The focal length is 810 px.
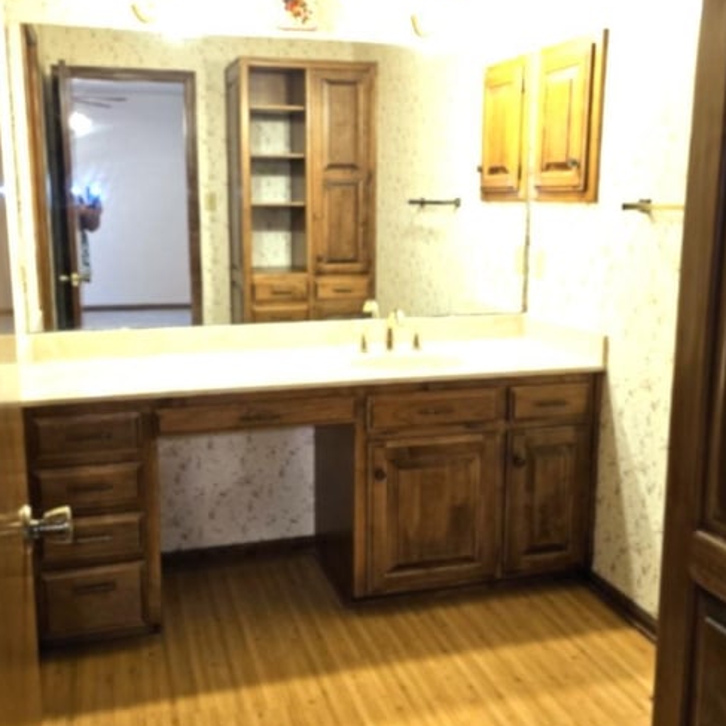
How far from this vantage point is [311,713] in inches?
89.8

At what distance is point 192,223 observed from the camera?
294cm

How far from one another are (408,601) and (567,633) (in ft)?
1.77

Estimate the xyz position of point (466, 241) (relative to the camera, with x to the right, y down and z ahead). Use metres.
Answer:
(0.42, -0.50, 3.32)

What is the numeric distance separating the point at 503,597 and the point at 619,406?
0.79 meters

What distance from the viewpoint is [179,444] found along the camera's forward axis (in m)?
3.06

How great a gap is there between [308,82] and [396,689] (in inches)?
82.0

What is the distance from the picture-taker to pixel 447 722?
7.38 ft

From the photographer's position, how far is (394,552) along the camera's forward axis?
278cm

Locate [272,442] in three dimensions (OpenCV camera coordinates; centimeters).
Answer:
(-35, 31, 317)

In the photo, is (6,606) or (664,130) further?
(664,130)

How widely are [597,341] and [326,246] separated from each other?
3.46 ft

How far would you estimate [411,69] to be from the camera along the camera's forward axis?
3.09 metres

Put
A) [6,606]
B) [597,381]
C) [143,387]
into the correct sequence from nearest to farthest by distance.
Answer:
[6,606], [143,387], [597,381]

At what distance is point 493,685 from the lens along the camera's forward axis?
243 cm

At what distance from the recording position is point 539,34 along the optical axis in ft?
10.1

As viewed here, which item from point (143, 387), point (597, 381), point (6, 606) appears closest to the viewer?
point (6, 606)

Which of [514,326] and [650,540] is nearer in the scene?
[650,540]

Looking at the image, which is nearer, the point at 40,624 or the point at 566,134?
the point at 40,624

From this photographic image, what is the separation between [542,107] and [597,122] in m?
0.32

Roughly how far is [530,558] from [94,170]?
2.05 metres

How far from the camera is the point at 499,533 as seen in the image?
113 inches

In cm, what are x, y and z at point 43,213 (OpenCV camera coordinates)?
(-110, -52, 279)
